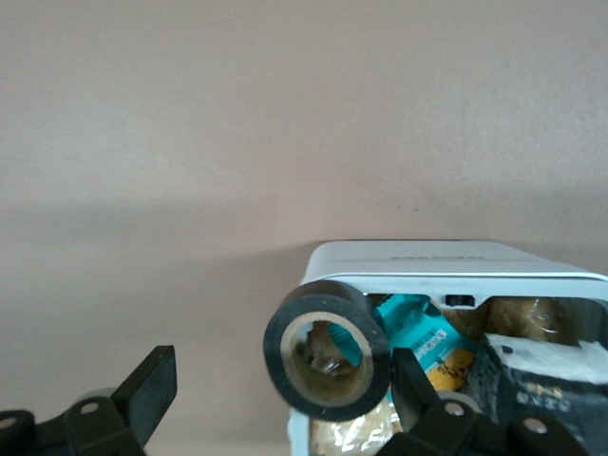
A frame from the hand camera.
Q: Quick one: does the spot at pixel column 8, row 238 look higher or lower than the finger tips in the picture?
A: Higher
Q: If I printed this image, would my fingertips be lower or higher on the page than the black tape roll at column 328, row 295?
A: Lower
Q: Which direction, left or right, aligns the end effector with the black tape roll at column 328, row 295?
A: Right
